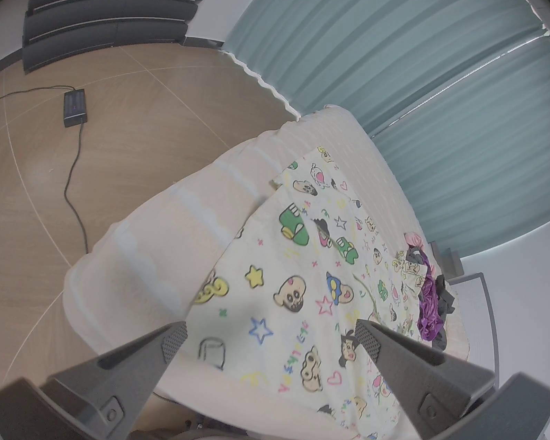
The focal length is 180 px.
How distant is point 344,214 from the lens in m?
0.331

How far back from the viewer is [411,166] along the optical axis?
4.348ft

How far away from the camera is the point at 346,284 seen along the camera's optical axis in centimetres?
24.5

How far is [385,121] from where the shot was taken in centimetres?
124.2

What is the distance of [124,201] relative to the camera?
469mm

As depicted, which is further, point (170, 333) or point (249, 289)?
point (249, 289)

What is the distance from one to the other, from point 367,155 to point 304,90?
3.497 feet

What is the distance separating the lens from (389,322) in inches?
12.19

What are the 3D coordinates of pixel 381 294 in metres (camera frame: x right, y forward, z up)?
(0.235, 0.338, -0.159)

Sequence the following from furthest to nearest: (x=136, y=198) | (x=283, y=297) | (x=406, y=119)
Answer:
(x=406, y=119) > (x=136, y=198) > (x=283, y=297)

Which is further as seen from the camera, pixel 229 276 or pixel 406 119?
pixel 406 119

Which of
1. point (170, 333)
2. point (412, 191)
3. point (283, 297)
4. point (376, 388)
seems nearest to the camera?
point (170, 333)

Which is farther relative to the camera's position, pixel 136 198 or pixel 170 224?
pixel 136 198

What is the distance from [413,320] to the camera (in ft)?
1.255

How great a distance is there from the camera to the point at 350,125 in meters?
0.859

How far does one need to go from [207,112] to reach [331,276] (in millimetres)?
1032

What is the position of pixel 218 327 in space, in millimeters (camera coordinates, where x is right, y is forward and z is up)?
(-47, 129, -88)

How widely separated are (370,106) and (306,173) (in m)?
1.433

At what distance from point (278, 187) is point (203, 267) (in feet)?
0.511

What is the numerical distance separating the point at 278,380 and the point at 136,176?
69.8 cm

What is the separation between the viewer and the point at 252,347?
0.135 m

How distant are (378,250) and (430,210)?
1.665 metres

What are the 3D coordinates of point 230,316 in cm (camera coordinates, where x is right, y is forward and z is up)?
(-3.8, 13.8, -8.2)
